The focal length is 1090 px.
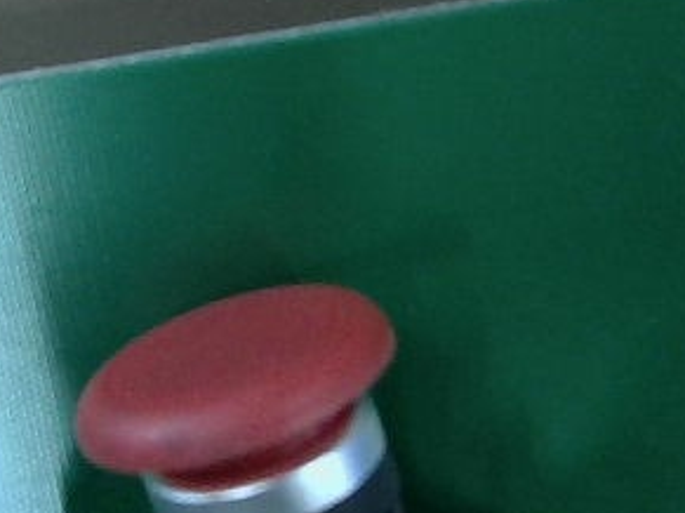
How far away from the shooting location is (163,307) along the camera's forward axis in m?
0.150

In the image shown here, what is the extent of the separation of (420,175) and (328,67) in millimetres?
19

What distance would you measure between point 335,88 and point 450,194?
0.068 feet

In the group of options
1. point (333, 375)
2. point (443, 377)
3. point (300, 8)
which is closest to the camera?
point (333, 375)

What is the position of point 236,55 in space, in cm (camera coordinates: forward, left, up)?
(14.1, 1.4, 2.6)

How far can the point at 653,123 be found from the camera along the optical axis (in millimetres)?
146

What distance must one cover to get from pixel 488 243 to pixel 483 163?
1.1cm

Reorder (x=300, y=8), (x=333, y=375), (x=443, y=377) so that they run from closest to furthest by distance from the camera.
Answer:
1. (x=333, y=375)
2. (x=443, y=377)
3. (x=300, y=8)

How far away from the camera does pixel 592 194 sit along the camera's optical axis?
0.148m

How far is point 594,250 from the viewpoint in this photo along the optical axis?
150 millimetres

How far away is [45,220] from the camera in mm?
146

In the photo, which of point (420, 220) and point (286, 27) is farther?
point (286, 27)

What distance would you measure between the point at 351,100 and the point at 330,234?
1.8cm

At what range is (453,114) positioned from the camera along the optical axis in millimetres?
145

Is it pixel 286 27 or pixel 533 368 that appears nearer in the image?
pixel 533 368

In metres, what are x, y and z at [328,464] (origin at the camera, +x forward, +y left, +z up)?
(0.131, 0.002, -0.025)

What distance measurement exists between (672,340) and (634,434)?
14 mm

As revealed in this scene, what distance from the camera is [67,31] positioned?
21.0 centimetres

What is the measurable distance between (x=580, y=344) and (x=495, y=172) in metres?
0.026

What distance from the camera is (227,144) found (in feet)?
0.475

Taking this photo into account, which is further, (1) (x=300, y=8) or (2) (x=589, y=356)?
(1) (x=300, y=8)

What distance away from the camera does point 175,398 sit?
131 millimetres

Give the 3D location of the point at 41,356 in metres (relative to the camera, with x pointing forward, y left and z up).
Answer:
(0.151, 0.042, -0.014)
